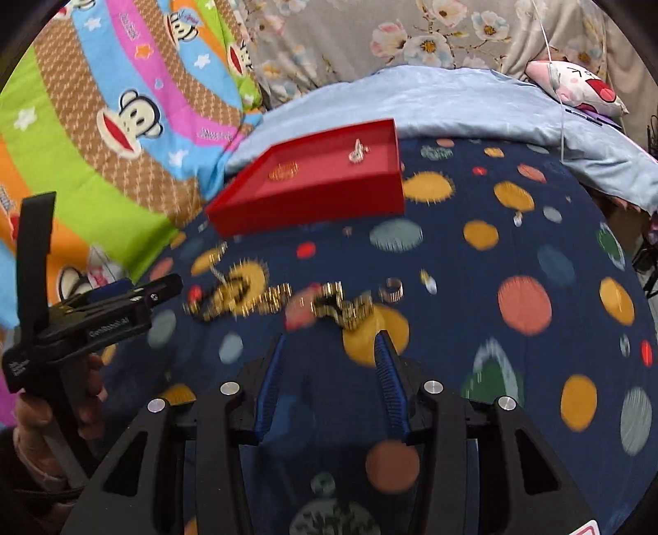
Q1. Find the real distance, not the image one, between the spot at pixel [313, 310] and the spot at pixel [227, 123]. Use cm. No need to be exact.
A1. roughly 72 centimetres

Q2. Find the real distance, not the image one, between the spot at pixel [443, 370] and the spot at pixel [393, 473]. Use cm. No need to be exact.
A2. roughly 7 centimetres

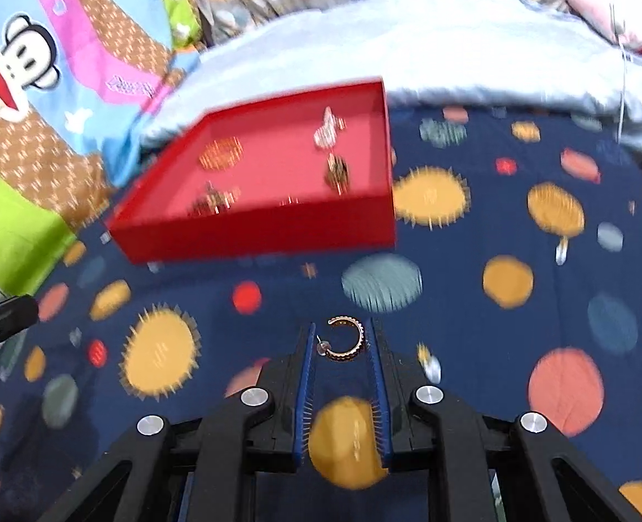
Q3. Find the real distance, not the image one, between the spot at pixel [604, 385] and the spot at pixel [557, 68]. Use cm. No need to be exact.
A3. roughly 48 centimetres

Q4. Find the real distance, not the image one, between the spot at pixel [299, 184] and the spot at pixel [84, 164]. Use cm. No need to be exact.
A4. roughly 38 centimetres

